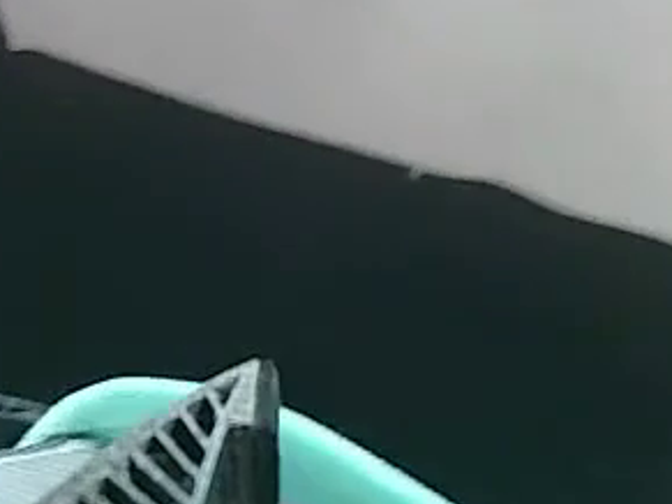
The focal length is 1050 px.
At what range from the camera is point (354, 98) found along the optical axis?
580 mm

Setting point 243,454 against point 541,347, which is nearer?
point 243,454

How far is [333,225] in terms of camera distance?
0.587 meters

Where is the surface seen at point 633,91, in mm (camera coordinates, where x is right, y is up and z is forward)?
(132, 71, 463)

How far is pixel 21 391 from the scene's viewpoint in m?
0.530

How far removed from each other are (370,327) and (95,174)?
234 millimetres

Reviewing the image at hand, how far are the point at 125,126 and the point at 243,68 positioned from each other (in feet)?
0.381

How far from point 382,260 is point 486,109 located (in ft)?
0.320

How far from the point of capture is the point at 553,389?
1.567 ft

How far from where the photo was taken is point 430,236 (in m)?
0.565

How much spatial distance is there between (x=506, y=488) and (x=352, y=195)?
0.711 feet

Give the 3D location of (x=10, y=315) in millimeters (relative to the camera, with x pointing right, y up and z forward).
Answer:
(-178, -35, 575)

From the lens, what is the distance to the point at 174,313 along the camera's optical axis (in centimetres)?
55.6

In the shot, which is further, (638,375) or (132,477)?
(638,375)

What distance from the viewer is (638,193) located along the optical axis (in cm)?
50.6

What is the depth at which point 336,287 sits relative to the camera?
0.549 m

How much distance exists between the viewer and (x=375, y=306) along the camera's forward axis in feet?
1.756

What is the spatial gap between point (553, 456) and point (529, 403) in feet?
0.098

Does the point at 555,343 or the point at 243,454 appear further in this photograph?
the point at 555,343

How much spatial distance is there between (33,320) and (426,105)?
0.241 metres

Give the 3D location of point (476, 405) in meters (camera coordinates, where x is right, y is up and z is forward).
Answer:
(0.064, -0.070, 0.479)
